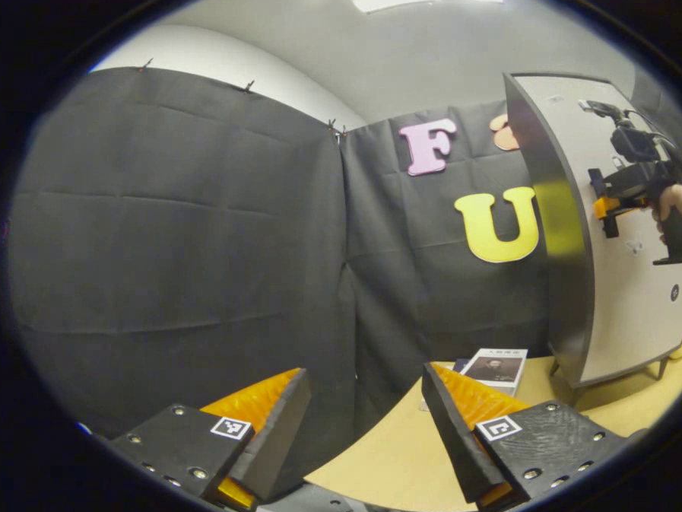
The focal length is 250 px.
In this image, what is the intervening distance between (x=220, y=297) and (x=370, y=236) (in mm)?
720

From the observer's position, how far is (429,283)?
970mm

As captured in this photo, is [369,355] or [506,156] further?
[369,355]

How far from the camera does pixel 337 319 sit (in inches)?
39.75

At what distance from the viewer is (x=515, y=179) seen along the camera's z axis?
0.800 meters

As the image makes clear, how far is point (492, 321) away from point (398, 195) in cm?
76.3

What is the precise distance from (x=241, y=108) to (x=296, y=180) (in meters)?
0.457

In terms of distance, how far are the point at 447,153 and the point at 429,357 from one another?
43.05 inches

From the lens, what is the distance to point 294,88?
5.122 ft

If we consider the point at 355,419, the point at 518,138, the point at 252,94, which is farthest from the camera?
the point at 355,419

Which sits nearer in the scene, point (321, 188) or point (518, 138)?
point (518, 138)

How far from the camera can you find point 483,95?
186.2 cm

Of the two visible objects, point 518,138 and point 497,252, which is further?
point 497,252

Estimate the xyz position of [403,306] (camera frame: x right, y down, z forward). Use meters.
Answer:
(0.270, 0.256, 1.018)

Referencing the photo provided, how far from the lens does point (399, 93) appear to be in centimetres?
211.6

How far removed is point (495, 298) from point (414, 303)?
350 millimetres

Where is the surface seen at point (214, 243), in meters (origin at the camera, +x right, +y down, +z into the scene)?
(-0.386, -0.040, 0.665)

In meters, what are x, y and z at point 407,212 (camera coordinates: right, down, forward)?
(0.300, -0.223, 1.049)

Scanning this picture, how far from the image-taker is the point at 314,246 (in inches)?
39.47

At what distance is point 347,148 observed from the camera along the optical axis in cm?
125.9

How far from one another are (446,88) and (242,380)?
126.17 inches

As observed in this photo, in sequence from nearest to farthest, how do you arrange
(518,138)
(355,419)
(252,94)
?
(518,138)
(252,94)
(355,419)

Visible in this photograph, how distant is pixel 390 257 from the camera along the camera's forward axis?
106.2cm
